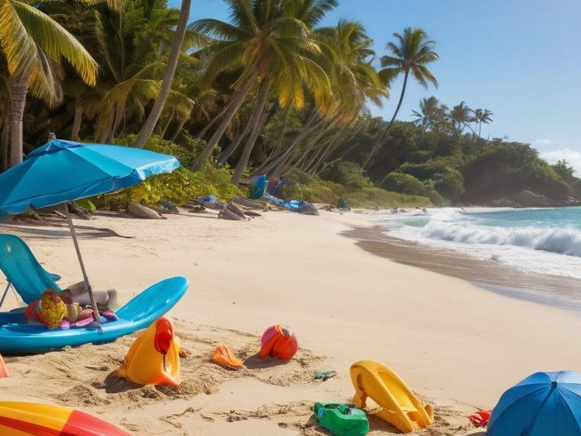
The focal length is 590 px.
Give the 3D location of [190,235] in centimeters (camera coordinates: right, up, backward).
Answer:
(-208, -36, -1233)

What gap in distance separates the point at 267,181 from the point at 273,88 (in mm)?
5472

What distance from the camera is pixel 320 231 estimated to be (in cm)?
1804

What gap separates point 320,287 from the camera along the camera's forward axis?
25.8 ft

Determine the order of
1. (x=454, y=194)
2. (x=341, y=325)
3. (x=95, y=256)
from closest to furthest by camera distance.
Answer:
(x=341, y=325) < (x=95, y=256) < (x=454, y=194)

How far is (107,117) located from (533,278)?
1541cm

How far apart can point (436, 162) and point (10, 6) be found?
54376mm

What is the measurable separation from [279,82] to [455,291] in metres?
14.8

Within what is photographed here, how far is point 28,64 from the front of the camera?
33.3ft

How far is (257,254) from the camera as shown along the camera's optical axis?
34.8 ft

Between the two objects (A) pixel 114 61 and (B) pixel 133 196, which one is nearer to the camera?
(B) pixel 133 196

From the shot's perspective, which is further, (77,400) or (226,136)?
(226,136)

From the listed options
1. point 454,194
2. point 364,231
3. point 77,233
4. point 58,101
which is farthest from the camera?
point 454,194

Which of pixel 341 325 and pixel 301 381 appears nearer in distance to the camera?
pixel 301 381

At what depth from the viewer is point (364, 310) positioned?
6579 mm

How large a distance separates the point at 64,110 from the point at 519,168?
54.7 m

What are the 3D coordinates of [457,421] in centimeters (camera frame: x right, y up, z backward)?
(99, -121, -346)

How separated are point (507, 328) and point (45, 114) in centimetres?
1946

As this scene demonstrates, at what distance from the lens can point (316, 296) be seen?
23.4ft

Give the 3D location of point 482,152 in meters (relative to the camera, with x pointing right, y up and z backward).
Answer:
(21.07, 7.15, -64.73)

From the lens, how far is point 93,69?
12548mm

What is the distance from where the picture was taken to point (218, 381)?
3970 millimetres

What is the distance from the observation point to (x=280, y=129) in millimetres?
35832
